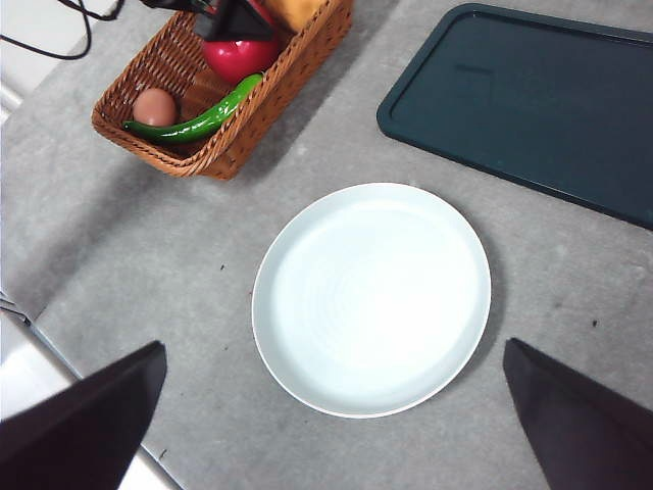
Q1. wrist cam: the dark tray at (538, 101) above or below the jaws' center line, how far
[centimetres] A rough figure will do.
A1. 4 up

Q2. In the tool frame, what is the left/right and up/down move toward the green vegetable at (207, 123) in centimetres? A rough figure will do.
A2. 13 left, 2 up

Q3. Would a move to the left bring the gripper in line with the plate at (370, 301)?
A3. Nope

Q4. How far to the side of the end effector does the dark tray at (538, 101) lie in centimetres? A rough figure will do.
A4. 17 right

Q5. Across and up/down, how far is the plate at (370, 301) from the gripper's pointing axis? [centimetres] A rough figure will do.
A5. 3 right, 10 down

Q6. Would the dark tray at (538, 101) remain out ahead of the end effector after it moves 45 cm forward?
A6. Nope

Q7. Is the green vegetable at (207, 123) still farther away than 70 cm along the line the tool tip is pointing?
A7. Nope

